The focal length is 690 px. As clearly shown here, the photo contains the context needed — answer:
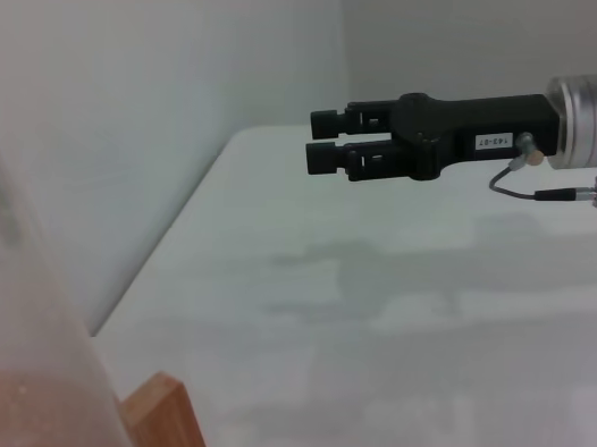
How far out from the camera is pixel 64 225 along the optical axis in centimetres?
47.0

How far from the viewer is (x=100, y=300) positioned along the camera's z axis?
51.6 centimetres

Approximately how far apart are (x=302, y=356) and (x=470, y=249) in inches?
6.19

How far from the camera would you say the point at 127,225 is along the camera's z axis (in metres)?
0.54

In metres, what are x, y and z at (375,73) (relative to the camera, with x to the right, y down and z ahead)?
(0.117, -0.231, 1.061)

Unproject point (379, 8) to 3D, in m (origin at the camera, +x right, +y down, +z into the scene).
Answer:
(0.117, -0.312, 1.003)

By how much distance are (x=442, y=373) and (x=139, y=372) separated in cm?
19.8

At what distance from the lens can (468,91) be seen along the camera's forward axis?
3.415ft

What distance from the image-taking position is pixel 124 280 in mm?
546

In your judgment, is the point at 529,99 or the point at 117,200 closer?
the point at 529,99

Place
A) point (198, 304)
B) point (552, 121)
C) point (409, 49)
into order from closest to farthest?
point (552, 121) < point (198, 304) < point (409, 49)

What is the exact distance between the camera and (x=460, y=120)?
38.6 centimetres

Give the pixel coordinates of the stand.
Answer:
[170, 426]

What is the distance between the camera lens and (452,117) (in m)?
0.39

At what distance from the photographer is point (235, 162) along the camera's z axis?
68.9 centimetres

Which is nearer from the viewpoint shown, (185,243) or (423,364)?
(423,364)

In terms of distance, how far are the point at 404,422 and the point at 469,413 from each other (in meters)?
0.04

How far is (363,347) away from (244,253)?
14.8 centimetres
